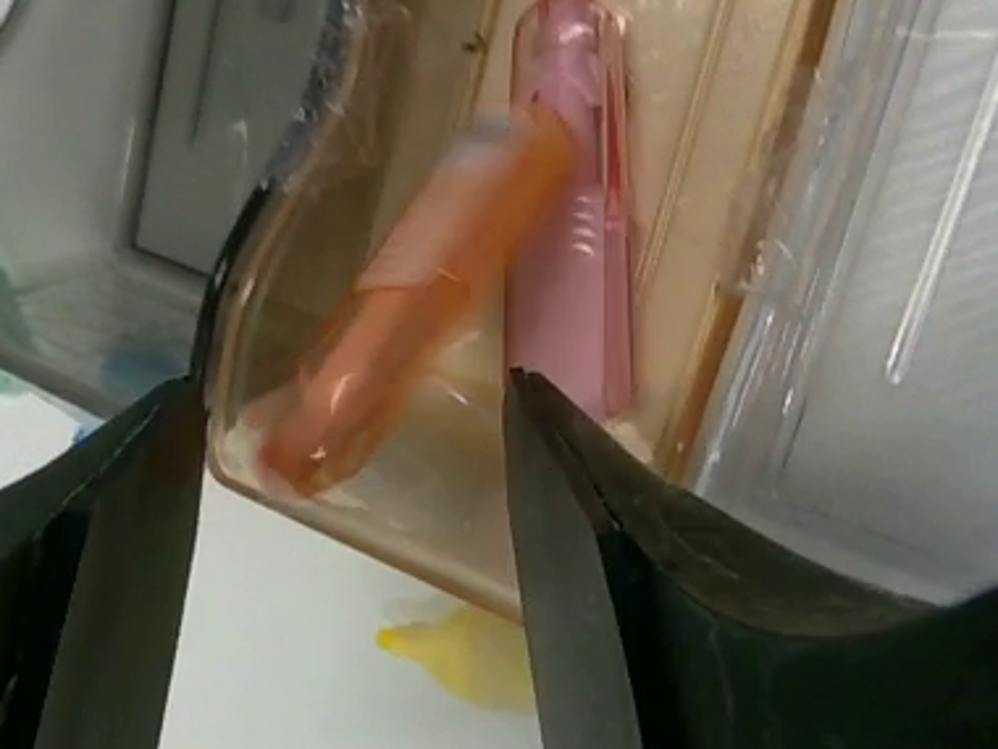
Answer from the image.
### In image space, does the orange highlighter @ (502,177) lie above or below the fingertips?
above

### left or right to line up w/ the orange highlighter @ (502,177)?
right

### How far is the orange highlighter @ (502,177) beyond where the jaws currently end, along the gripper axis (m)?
0.057

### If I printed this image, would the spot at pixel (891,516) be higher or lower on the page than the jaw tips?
lower

